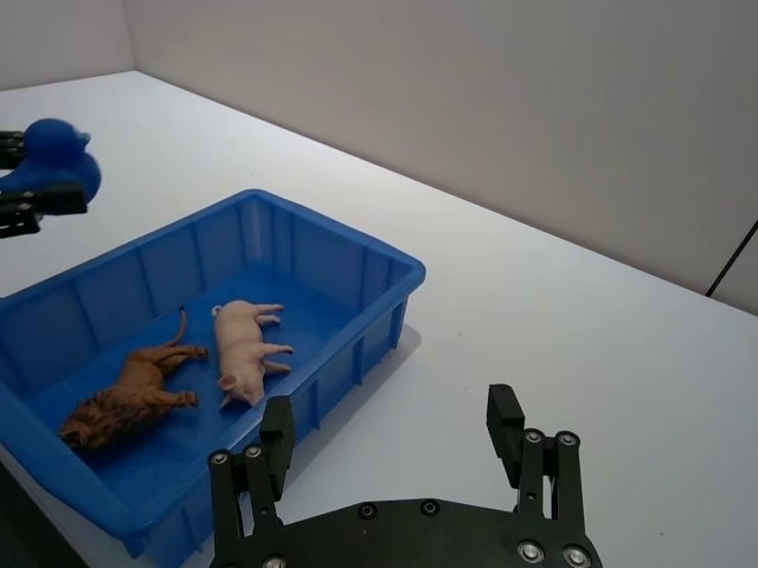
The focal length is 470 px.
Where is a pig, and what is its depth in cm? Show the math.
Location: (243, 347)
Endpoints: (217, 355), (292, 348)
Apparent span = √((292 − 217)² + (355 − 348)²) = 75 px
Actual span ≈ 5.2 cm
Distance = focal length × actual span ÷ apparent span = 470 × 5.2 ÷ 75 = 32.6 cm
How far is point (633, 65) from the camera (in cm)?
42.7
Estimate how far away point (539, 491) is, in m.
0.132
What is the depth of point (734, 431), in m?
0.340
